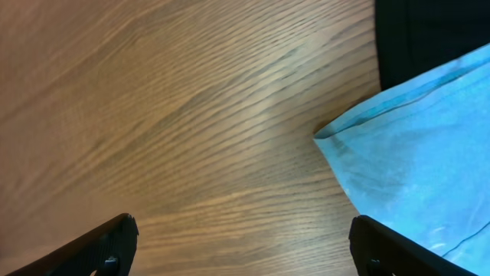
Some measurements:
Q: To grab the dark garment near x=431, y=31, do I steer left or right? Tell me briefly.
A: Hmm, right.
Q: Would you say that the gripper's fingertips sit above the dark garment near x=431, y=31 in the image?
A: No.
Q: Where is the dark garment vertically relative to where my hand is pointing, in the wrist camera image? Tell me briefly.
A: Target offset 6.6 cm up.
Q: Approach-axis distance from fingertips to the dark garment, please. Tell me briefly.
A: Close to 14.3 cm.
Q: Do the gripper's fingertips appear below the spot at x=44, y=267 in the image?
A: No.
